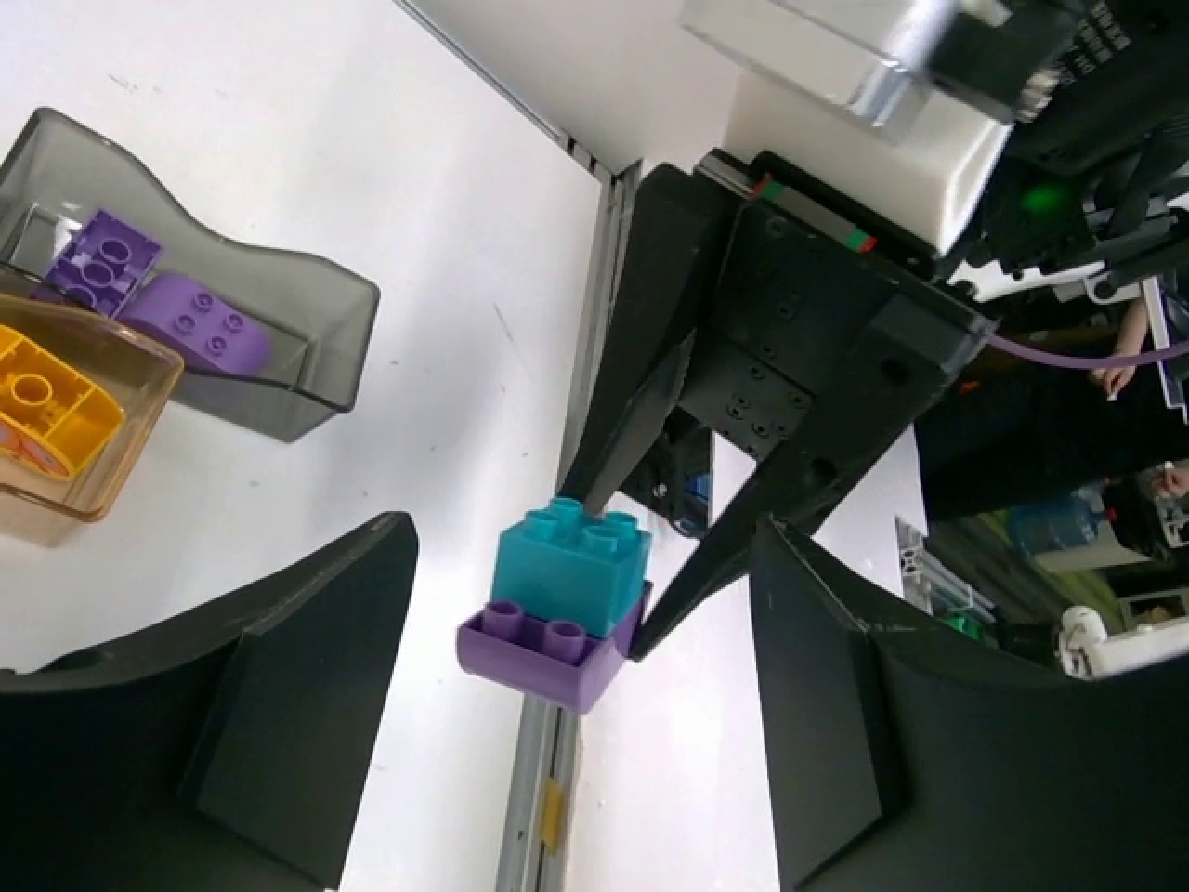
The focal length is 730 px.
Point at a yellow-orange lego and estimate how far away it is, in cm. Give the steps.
Position in the image: (60, 417)
Edge pixels: (9, 455), (68, 365)
Apparent span = sqrt((68 - 9)^2 + (455 - 365)^2) = 108 px
Actual span ≈ 4.3 cm
Distance = focal length * actual span / apparent span = 730 * 4.3 / 108 = 29.1 cm
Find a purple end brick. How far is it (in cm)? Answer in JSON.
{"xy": [517, 664], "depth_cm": 16.8}
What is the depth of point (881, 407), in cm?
16.2
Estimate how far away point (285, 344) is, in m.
0.413
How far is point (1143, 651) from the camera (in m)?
0.945
